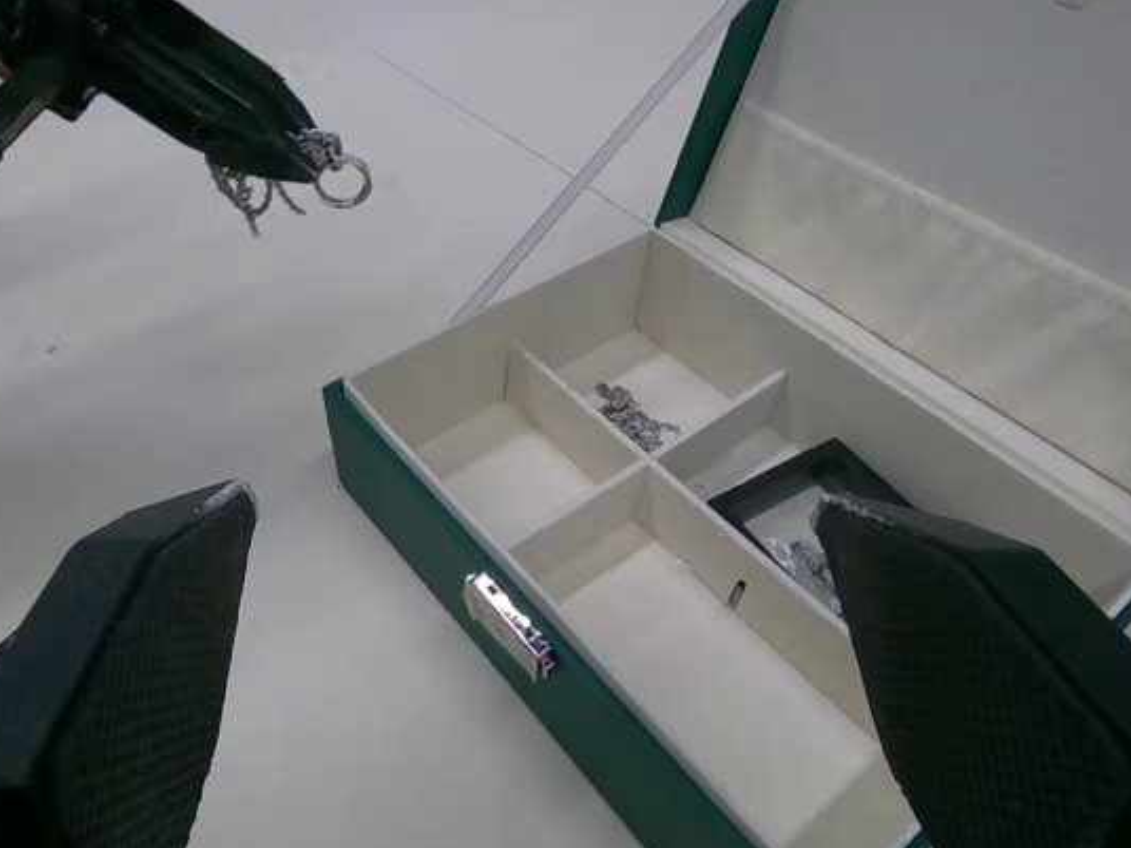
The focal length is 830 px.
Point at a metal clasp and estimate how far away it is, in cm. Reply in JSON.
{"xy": [490, 608], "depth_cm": 24.4}
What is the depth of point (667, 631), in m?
0.295
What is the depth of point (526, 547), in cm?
28.4
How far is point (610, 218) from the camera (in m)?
0.469
